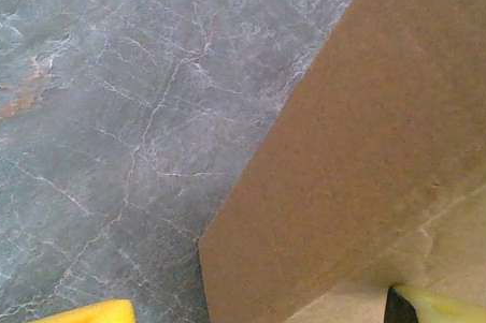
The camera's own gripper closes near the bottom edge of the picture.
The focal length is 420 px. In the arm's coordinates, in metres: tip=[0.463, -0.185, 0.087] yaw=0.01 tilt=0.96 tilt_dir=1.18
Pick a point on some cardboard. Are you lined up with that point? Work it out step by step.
Cardboard: pixel (432, 153)
Going straight down, the gripper lands at: (166, 317)
Offset right in the picture ≈ 0.005 m
Offset up in the picture ≈ 0.021 m
Picture right, in the arm's axes = (cos(yaw), sin(yaw)) = (cos(0.01), sin(0.01)) = (1.000, 0.010)
Picture up, in the arm's axes = (-sin(yaw), cos(yaw)) = (-0.010, 1.000)
Move = offset right × picture right + offset up × picture up = 0.005 × (1.000, 0.010) + 0.021 × (-0.010, 1.000) = (0.005, 0.021) m
Goal = tip + move = (0.463, -0.185) + (0.005, 0.021) = (0.468, -0.164) m
Distance to move = √(0.005² + 0.021²) = 0.022 m
Lined up (within 0.02 m)? 0.022 ≥ 0.02, so no
